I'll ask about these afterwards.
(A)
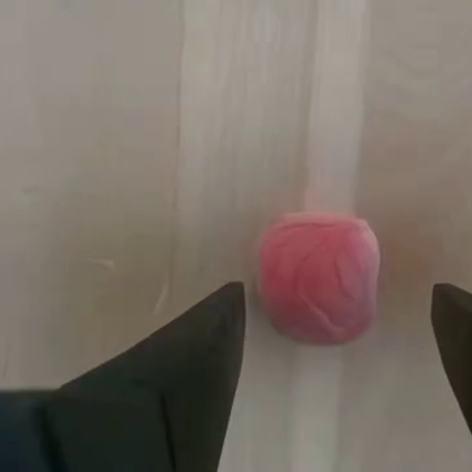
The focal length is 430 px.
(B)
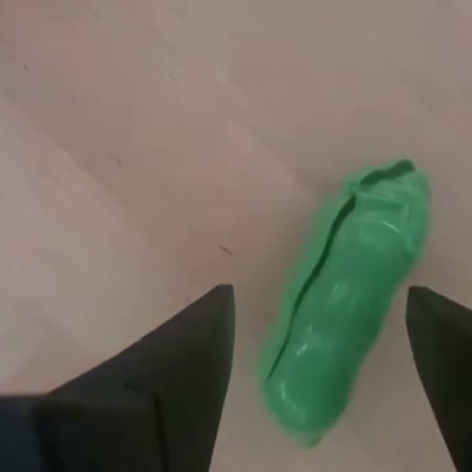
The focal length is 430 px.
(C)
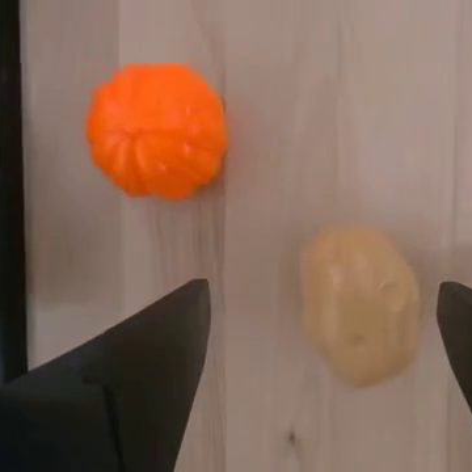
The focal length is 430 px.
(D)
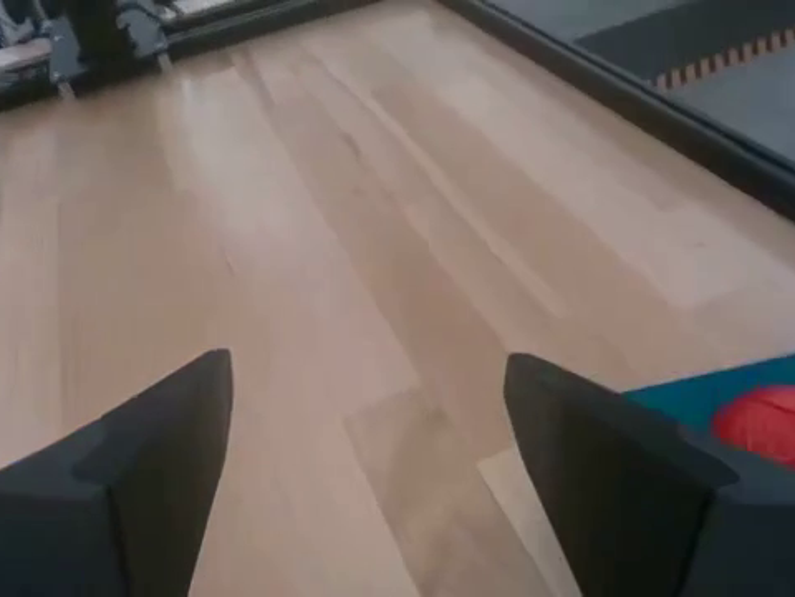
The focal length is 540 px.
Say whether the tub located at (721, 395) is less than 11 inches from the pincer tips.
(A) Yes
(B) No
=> A
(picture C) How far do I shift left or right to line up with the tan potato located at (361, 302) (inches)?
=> right: 0.5 inches
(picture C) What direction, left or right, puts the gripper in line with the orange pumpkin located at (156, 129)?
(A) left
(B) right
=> A
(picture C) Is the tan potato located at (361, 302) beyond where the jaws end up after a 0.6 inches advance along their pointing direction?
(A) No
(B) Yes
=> B
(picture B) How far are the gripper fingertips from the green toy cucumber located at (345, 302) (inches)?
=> 0.5 inches
